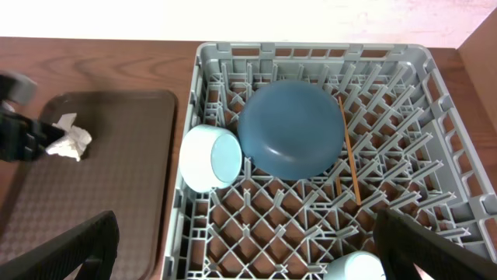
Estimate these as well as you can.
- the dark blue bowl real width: 0.18 metres.
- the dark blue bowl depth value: 0.43 metres.
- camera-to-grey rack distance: 0.45 metres.
